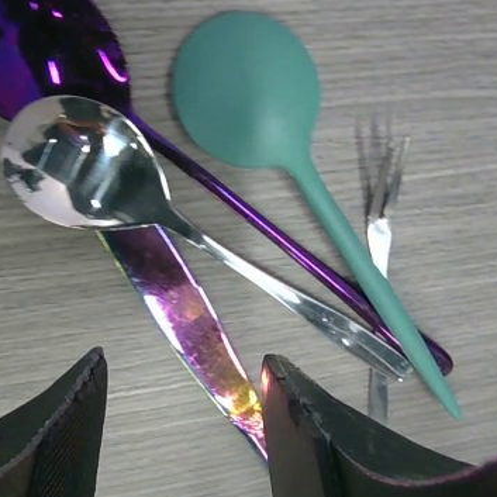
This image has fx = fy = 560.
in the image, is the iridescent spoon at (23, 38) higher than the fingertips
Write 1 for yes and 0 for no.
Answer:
1
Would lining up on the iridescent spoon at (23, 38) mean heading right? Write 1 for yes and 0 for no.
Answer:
0
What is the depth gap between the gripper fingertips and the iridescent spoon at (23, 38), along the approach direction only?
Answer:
approx. 0.048 metres
